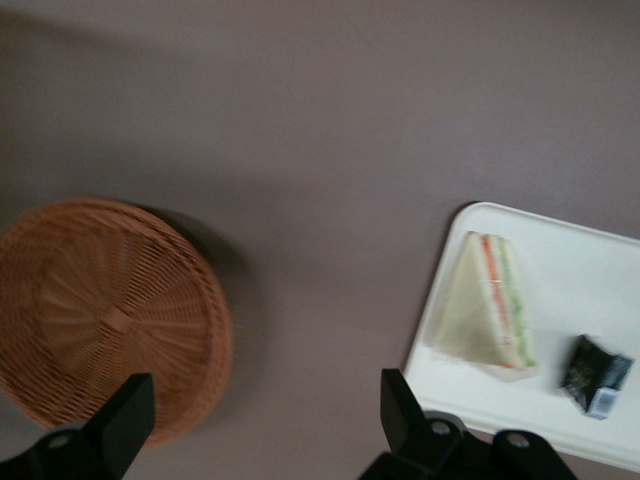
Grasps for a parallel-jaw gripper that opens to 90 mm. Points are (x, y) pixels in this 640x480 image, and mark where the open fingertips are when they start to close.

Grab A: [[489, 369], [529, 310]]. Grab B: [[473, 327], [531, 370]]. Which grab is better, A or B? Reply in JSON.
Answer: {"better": "B", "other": "slips"}

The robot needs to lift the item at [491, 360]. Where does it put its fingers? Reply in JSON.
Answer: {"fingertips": [[477, 324], [540, 356]]}

